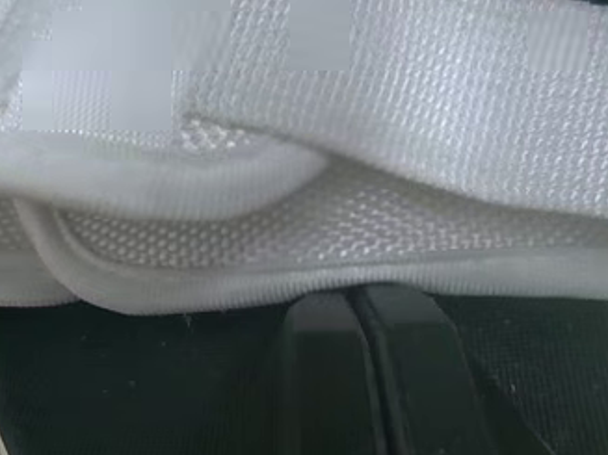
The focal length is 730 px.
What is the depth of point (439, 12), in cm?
8.4
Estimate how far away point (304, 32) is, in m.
0.09
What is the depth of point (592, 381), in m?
0.09
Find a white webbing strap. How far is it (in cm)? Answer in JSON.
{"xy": [469, 88], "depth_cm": 8.3}
